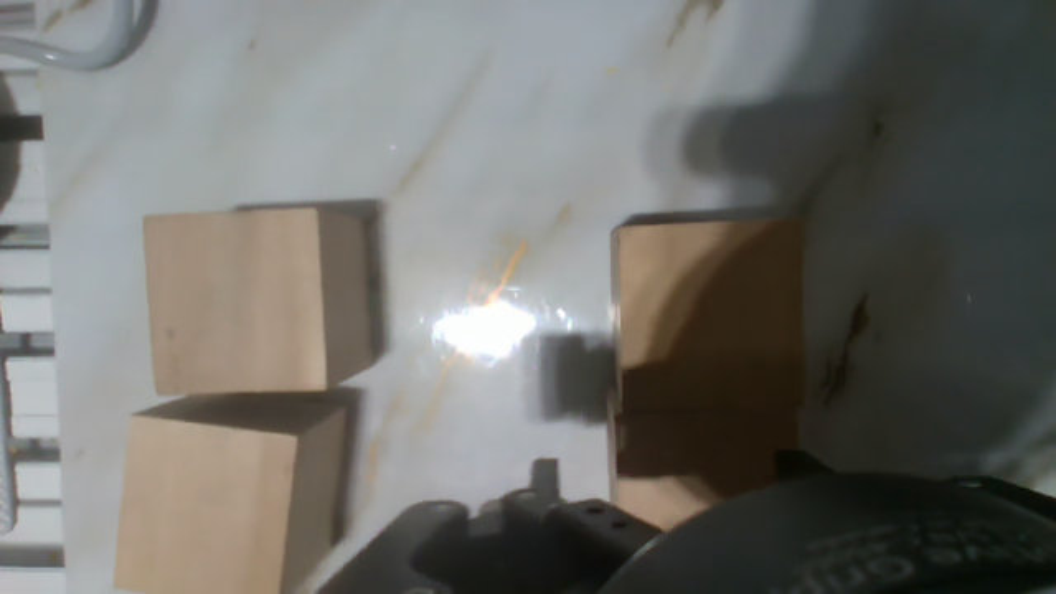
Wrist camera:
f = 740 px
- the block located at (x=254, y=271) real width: 7.5 centimetres
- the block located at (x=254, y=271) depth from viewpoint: 24.5 centimetres
